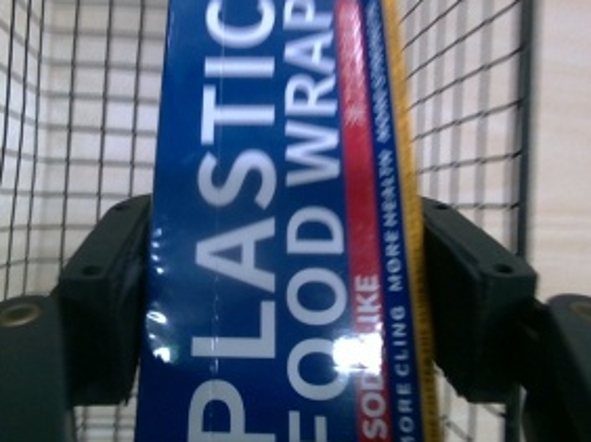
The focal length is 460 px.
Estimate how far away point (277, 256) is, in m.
0.075
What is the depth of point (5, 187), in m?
0.176
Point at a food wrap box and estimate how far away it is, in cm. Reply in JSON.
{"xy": [286, 359], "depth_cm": 7.0}
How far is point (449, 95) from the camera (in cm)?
19.6
